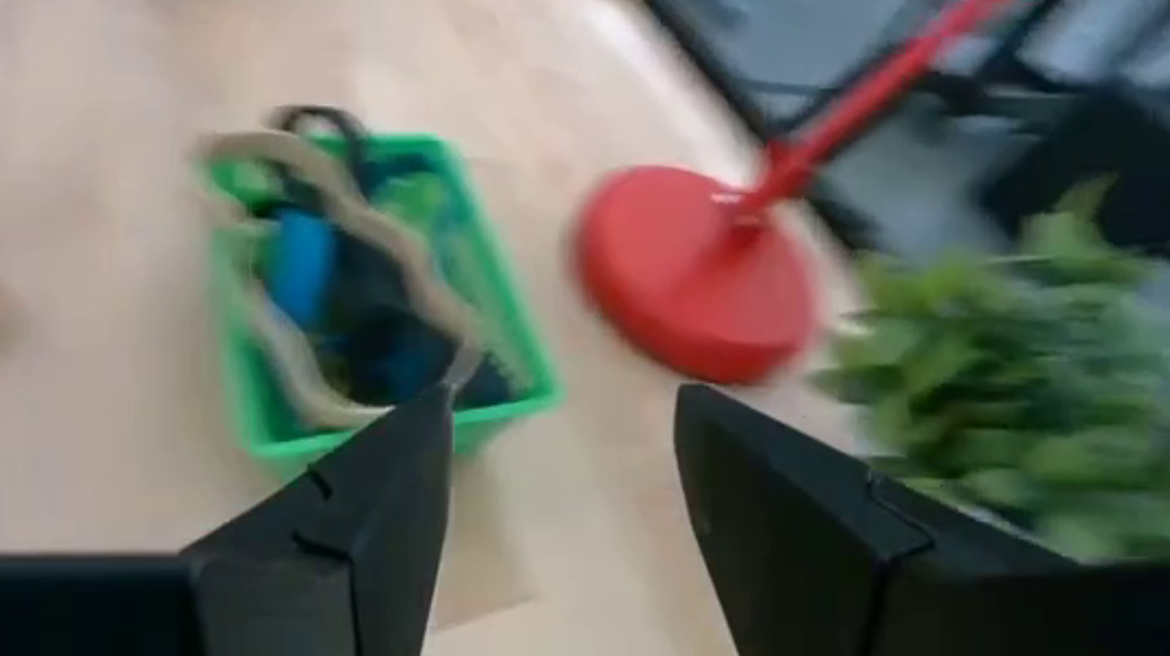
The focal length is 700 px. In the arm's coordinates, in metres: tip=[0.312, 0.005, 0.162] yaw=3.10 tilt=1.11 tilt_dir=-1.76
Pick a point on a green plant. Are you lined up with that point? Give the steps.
Green plant: pixel (1006, 364)
Spot straight below the gripper: below the image
Gap right in the image: about 0.189 m
Gap up in the image: about 0.082 m
Image right, in the arm's axes = (cos(yaw), sin(yaw)) = (cos(3.10), sin(3.10)) = (-0.999, 0.042)
Image up, in the arm's axes = (-sin(yaw), cos(yaw)) = (-0.042, -0.999)
Move = gap right * image right + gap up * image up = 0.189 * (-0.999, 0.042) + 0.082 * (-0.042, -0.999) = (-0.192, -0.074) m
New position = tip + move = (0.312, 0.005) + (-0.192, -0.074) = (0.120, -0.069) m
Length of the move = sqrt((-0.192)^2 + (-0.074)^2) = 0.206 m
Lined up (within 0.02 m)? 0.206 >= 0.02, so no
